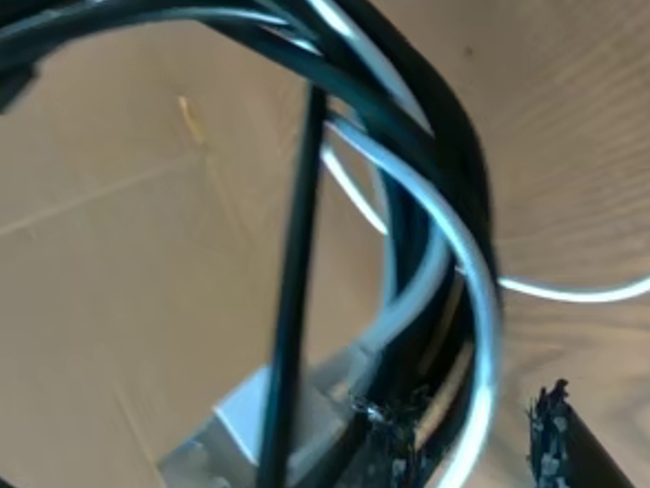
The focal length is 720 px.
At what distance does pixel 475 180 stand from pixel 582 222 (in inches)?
6.52

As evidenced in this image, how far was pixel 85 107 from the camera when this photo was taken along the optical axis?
948 mm

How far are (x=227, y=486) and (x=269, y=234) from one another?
2.387 ft

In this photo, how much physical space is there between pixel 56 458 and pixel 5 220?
280 mm

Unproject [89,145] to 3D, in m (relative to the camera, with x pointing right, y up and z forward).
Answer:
(-0.284, 0.124, 0.945)

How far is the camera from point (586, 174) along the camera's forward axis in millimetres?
242

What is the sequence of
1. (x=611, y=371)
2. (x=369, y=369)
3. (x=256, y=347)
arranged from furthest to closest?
(x=256, y=347)
(x=611, y=371)
(x=369, y=369)

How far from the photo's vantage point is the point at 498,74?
26.7 cm

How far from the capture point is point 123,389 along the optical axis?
91.3 cm

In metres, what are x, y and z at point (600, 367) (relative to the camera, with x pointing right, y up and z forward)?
(0.115, -0.052, 0.290)

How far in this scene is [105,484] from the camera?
895 mm

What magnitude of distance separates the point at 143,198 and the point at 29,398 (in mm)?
262

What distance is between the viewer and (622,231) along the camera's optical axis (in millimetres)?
236

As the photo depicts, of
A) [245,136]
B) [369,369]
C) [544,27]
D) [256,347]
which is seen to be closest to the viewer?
[369,369]

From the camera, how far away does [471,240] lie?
0.104 metres

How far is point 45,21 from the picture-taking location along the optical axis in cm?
13.0

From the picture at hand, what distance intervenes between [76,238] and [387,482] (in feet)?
2.941

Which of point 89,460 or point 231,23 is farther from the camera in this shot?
point 89,460

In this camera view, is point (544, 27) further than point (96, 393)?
No

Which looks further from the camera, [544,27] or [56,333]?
[56,333]

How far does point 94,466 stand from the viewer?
895 millimetres

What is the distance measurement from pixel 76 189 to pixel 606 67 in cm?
82.0

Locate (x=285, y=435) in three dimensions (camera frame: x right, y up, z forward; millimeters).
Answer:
(-5, -26, 101)
